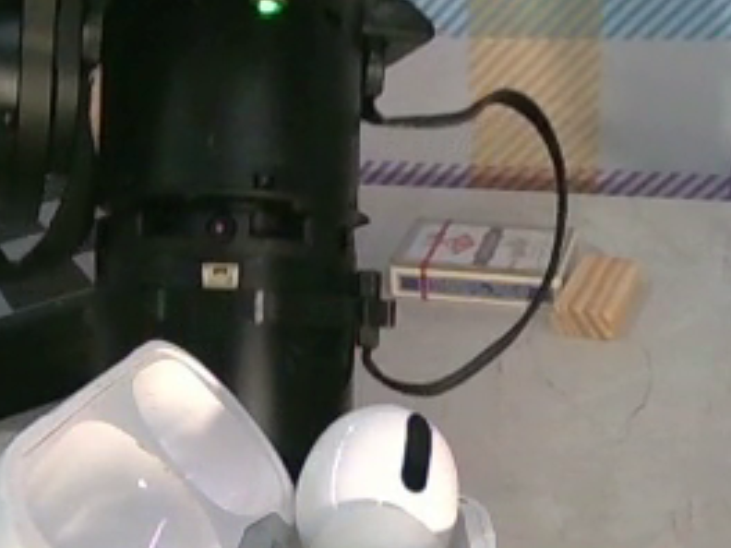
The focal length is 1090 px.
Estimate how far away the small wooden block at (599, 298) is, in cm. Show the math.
Actual size ~ 3.5 cm
Endpoints: (569, 283), (633, 315)
Apparent size = sqrt((633 - 569)**2 + (315 - 283)**2) = 72 px
Distance from the camera = focal length * actual size / apparent size = 1090 * 3.5 / 72 = 53.0 cm
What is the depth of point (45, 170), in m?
0.20
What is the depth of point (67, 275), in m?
0.52
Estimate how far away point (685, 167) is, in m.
0.72
